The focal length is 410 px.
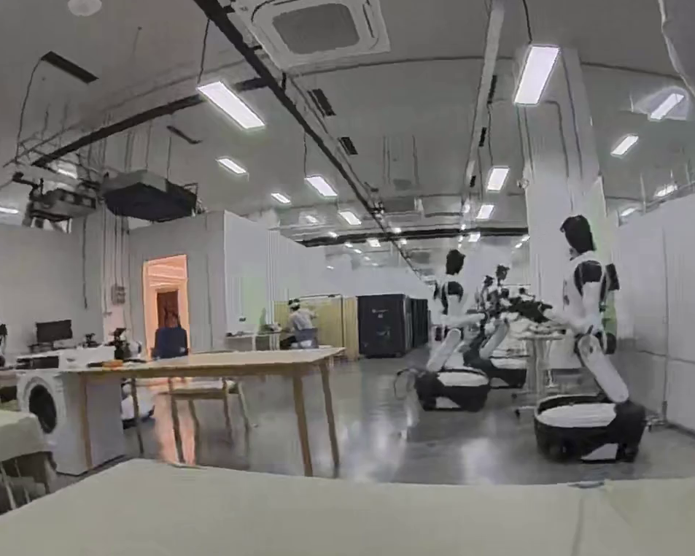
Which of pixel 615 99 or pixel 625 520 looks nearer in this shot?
pixel 625 520

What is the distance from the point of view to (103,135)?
16.300 ft

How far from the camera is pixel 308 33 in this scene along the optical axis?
313.4 cm

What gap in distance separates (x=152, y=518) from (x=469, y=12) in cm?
631.7

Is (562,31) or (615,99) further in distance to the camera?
(615,99)

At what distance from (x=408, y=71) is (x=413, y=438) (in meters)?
6.02

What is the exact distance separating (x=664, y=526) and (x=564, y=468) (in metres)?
1.65

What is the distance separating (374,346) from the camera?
8.36m

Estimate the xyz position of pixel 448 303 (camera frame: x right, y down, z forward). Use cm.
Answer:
(94.4, 22.7, 379.5)

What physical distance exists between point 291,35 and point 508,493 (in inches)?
138.99

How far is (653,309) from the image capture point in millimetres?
2792

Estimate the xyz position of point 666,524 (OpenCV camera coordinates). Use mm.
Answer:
(699, 497, 601)

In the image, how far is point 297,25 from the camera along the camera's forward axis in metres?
3.03

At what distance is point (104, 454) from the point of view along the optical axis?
8.086 feet

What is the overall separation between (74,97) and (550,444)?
8.60m

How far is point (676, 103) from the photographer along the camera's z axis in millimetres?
5787

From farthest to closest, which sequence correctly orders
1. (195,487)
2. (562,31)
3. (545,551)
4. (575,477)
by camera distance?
(562,31)
(575,477)
(195,487)
(545,551)

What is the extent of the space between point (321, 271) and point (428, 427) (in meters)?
5.97

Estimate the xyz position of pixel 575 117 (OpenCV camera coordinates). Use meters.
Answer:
(3.385, -2.645, 5.560)

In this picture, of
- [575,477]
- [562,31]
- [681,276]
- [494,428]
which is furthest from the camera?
[562,31]

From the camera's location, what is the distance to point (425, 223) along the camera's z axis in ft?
30.25

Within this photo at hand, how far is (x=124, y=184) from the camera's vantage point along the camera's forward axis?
6.30 meters

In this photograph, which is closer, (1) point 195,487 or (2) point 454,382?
(1) point 195,487
